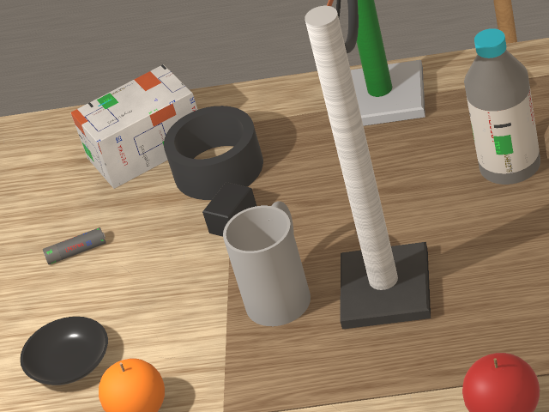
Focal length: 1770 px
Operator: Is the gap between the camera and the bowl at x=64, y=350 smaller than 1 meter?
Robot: no
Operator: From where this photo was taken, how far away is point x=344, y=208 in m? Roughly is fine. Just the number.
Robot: 1.8
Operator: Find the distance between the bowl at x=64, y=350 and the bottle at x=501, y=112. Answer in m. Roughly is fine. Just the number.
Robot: 0.5
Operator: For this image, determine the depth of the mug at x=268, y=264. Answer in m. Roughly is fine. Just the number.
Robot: 1.7
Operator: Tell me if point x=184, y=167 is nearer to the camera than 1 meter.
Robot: no
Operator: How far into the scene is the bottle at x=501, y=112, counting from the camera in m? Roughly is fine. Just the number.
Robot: 1.8
